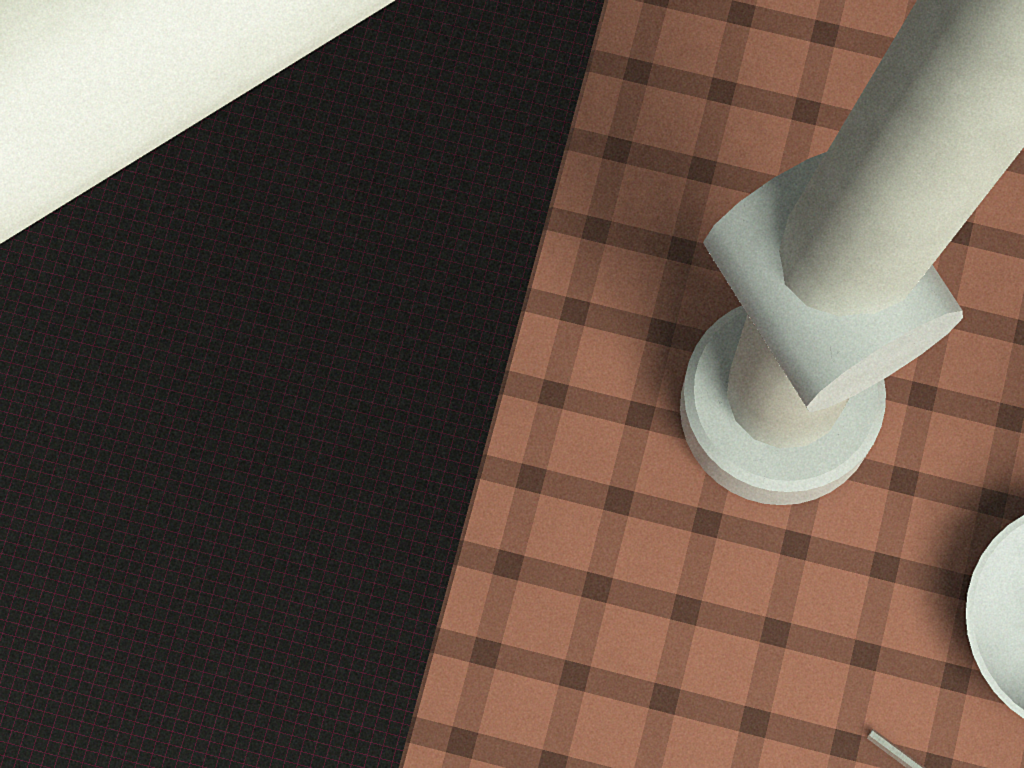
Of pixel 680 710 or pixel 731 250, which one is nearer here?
pixel 731 250

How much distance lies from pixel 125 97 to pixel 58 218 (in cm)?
170.3

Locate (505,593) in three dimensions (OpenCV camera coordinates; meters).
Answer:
(-0.003, 0.092, 1.015)

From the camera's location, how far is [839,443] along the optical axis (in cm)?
99.5

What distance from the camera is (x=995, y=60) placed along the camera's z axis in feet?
2.089

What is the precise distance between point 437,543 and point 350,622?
0.319ft

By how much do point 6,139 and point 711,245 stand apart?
526 mm

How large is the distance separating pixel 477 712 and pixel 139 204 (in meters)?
1.100

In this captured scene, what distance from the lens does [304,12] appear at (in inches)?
13.71

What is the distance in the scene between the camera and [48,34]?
0.337m

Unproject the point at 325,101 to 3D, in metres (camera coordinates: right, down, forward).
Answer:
(-0.164, -0.248, 2.038)

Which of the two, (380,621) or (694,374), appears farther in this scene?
(380,621)

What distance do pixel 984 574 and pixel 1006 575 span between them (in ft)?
0.057

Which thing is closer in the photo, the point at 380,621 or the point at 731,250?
the point at 731,250

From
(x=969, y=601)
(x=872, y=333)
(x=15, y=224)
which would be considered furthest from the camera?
(x=969, y=601)

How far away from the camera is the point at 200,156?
2.026 m

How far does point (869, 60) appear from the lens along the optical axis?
3.538ft

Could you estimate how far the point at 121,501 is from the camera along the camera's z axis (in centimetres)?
194.7

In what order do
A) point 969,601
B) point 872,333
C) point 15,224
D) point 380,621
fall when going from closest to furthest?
1. point 15,224
2. point 872,333
3. point 969,601
4. point 380,621

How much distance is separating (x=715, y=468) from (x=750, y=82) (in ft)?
0.627

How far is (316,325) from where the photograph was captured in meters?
1.985

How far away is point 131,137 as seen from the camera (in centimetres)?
35.3

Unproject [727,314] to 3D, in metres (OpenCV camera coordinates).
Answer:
(0.094, -0.030, 1.014)
